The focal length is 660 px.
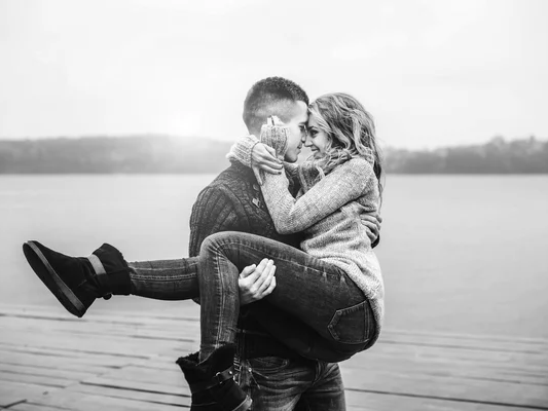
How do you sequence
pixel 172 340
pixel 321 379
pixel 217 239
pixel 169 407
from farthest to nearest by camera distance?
pixel 172 340 → pixel 169 407 → pixel 321 379 → pixel 217 239

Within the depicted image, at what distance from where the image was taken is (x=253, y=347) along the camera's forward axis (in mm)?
1782

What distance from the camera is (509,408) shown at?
296 centimetres

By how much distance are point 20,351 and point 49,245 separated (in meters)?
11.0

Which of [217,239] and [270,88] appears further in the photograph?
[270,88]

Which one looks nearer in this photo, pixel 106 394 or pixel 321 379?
pixel 321 379

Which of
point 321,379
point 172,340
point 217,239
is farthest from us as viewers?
point 172,340

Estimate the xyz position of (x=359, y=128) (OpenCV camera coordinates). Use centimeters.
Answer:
(24, -22, 186)

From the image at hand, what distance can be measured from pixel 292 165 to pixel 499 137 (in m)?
16.4

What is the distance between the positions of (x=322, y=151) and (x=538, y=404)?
184 centimetres

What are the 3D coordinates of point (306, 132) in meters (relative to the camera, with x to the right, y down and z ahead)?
(0.10, -0.22, 1.98)

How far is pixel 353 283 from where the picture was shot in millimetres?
1689

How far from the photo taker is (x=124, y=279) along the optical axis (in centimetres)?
149

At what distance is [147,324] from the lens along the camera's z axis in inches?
186

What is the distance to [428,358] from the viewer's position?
12.5 feet

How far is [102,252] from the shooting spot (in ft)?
5.00

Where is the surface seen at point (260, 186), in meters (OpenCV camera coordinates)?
(-0.04, -0.05, 1.84)

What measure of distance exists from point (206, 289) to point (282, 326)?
0.31 meters

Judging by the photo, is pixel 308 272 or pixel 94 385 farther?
pixel 94 385

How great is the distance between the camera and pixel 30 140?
15146 mm

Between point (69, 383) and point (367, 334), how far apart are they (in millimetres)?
2130

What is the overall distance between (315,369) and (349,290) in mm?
299

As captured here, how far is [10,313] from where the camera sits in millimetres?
5094
